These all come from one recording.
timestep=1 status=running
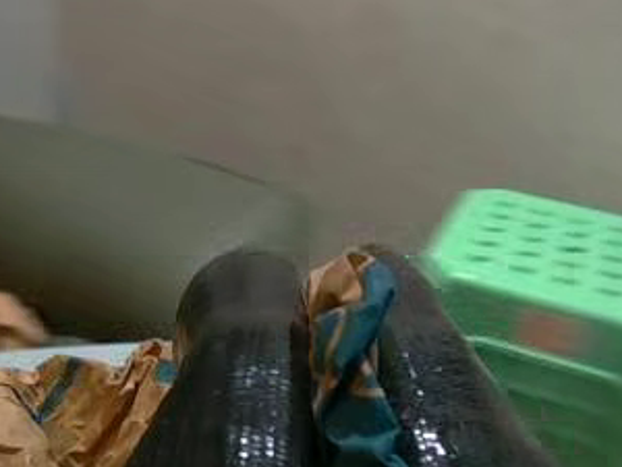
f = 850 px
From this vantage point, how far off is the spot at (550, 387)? about 79.8 centimetres
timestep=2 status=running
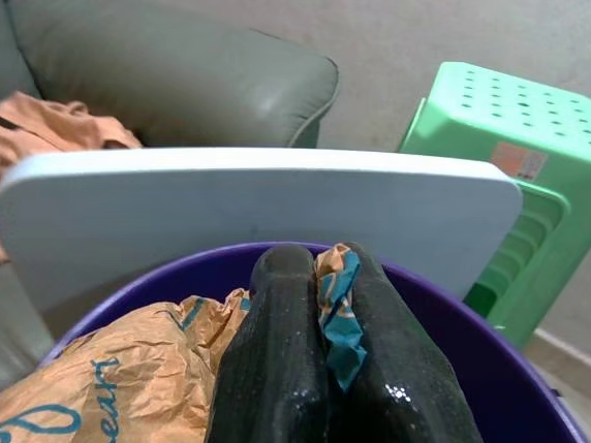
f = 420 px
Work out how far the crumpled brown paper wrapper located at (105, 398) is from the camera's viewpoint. about 8.6 centimetres
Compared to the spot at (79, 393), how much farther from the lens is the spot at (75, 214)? about 17.6 centimetres
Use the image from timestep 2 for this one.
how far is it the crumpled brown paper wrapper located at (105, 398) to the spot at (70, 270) about 22.7 centimetres
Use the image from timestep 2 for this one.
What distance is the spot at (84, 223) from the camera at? about 26.6 centimetres
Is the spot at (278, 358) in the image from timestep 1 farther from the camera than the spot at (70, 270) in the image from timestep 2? nope
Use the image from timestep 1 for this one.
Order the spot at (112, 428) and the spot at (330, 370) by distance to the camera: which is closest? the spot at (330, 370)
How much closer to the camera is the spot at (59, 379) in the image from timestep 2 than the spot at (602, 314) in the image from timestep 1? 68.2 centimetres
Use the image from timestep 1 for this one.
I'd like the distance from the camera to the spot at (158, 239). about 85.6 centimetres
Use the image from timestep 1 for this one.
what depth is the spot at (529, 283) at about 79.8 centimetres
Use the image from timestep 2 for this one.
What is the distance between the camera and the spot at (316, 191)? about 29.4 centimetres
